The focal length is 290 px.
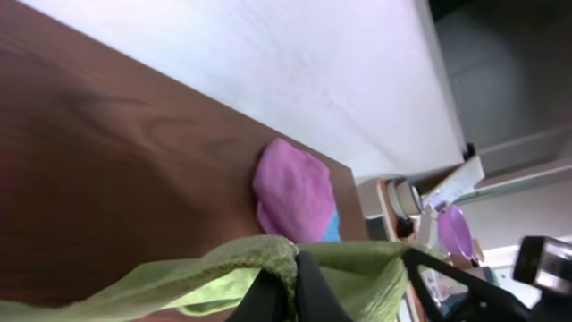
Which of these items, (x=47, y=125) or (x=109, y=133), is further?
(x=109, y=133)

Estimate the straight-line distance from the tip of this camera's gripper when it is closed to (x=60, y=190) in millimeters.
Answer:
293

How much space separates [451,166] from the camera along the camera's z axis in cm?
145.2

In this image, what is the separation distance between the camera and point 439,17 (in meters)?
0.56

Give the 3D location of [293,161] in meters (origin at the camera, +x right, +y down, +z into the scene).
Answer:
(0.012, -0.001, 0.648)

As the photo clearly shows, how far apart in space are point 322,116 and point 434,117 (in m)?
0.44

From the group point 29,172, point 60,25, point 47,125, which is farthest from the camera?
point 60,25

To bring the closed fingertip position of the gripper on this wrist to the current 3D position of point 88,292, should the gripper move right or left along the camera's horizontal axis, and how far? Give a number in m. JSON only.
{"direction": "left", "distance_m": 0.191}

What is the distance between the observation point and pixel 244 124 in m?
0.59

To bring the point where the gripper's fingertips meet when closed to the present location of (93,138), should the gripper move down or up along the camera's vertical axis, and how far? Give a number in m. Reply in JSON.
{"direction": "up", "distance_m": 0.060}

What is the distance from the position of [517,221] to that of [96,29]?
131.82 inches

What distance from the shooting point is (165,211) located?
1.229ft

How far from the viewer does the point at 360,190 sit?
1342 millimetres

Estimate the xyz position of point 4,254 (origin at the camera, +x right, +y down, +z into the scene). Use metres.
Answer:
(-0.233, 0.076, 0.237)

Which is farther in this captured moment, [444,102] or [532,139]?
[532,139]

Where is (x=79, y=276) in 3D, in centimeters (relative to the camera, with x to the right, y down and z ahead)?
(-19.9, 10.9, 27.3)

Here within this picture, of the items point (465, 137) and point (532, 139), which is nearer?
point (465, 137)

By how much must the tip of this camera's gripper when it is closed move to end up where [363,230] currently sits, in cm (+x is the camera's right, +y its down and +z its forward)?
(25.1, 19.5, 87.0)

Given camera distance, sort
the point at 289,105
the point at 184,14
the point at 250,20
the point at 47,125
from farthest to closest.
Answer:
the point at 289,105
the point at 250,20
the point at 184,14
the point at 47,125

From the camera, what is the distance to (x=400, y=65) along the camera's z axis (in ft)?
2.10

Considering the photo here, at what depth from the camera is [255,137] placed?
61.2 centimetres

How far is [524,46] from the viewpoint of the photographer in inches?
28.78

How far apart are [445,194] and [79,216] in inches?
66.54

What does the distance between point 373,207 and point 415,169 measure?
27.7cm

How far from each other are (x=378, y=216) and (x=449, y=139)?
430mm

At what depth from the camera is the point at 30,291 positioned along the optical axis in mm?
243

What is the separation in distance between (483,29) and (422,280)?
25.13 inches
